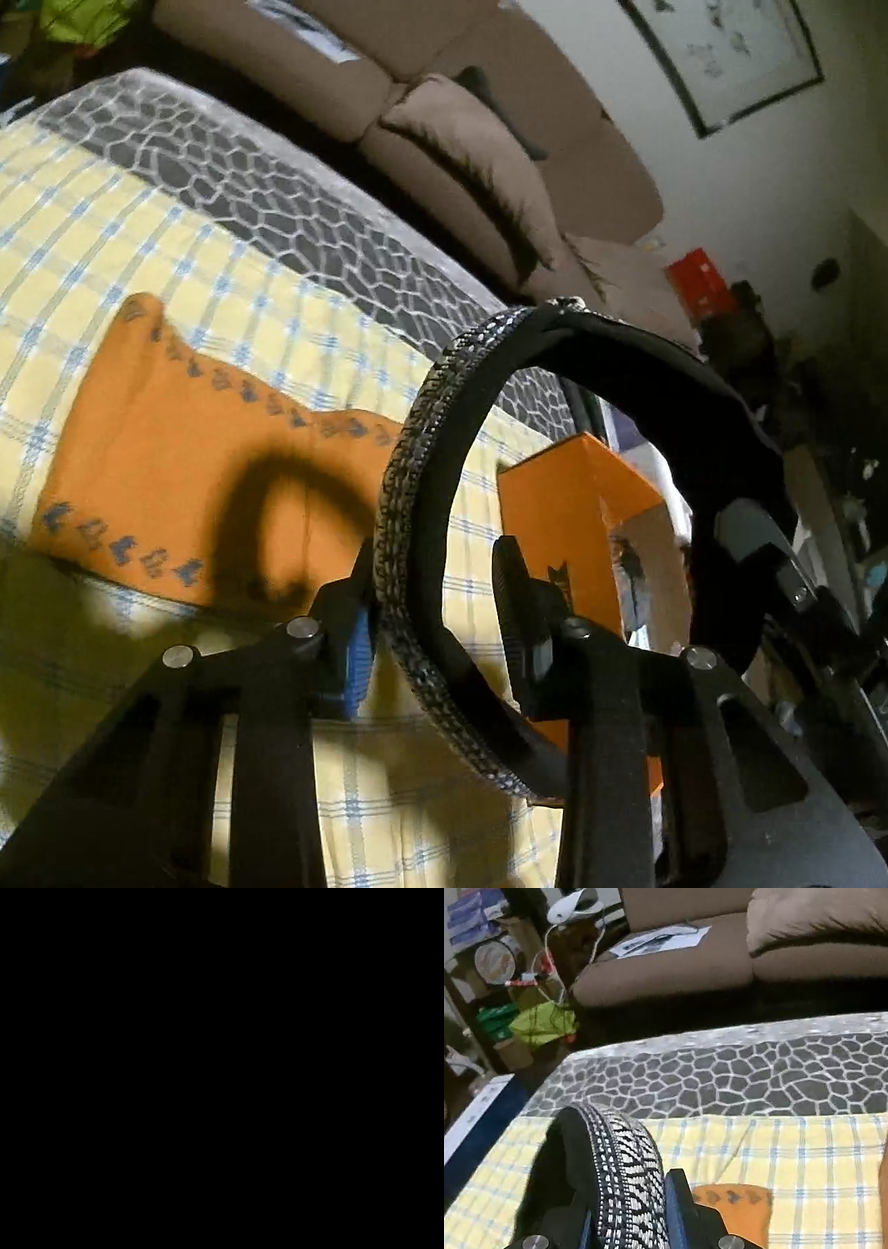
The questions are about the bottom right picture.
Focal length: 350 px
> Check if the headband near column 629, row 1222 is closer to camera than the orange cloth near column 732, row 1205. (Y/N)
Y.
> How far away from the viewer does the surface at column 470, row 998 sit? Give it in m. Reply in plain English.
The depth of the surface at column 470, row 998 is 1.653 m.
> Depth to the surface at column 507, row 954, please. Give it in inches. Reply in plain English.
The surface at column 507, row 954 lies at roughly 56.8 in from the camera.
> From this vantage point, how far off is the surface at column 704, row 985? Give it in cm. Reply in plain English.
In this image, the depth of the surface at column 704, row 985 is roughly 97.6 cm.
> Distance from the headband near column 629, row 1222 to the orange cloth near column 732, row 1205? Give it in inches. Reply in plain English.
The segment joining the orange cloth near column 732, row 1205 and the headband near column 629, row 1222 has a length of 8.1 in.
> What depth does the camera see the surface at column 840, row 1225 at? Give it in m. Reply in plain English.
Looking through the camera, the surface at column 840, row 1225 is about 0.246 m away.
